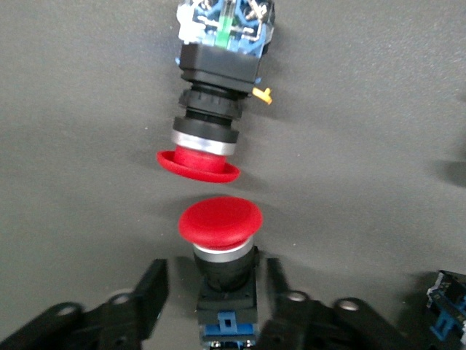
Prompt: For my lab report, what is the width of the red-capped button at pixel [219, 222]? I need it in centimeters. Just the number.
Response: 3.8

